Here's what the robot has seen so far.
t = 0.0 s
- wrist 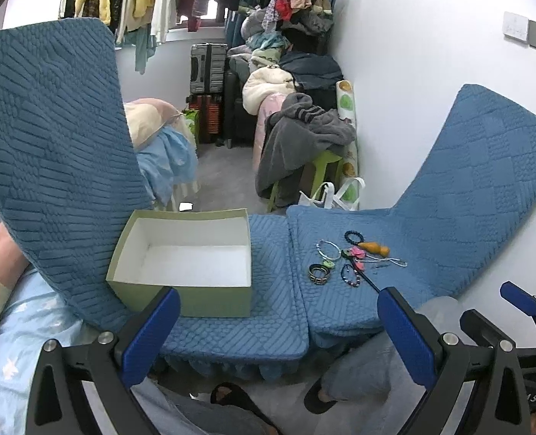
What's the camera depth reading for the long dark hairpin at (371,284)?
476mm

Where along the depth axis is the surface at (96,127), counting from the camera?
305mm

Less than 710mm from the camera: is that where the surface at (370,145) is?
no

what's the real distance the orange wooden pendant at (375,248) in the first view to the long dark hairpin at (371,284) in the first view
105mm

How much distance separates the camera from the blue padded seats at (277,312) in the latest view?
407mm

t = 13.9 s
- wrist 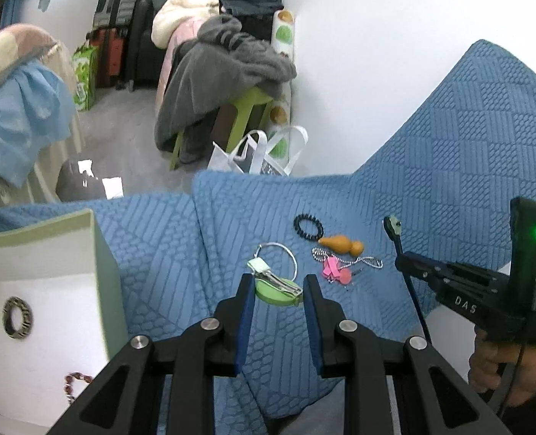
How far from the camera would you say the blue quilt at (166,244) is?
264mm

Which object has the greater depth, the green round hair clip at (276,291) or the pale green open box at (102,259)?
the pale green open box

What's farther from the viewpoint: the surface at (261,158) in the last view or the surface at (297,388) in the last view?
the surface at (261,158) in the last view

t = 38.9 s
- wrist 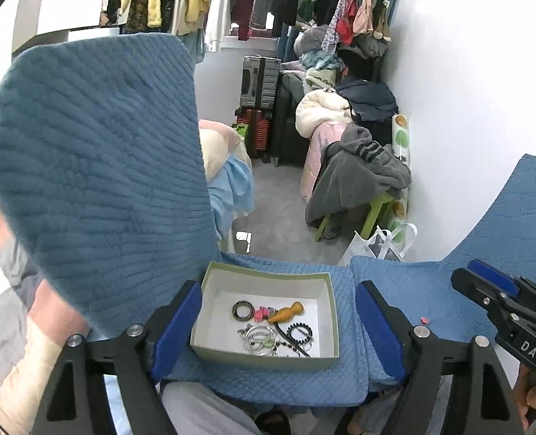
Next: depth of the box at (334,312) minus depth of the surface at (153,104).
146mm

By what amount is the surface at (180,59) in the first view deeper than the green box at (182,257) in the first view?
1277mm

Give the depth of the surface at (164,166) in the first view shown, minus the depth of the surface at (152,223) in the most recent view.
383mm

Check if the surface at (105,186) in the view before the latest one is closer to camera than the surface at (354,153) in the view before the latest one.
no

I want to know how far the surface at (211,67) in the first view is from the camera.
1410mm

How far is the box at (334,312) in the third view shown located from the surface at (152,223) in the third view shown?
330mm

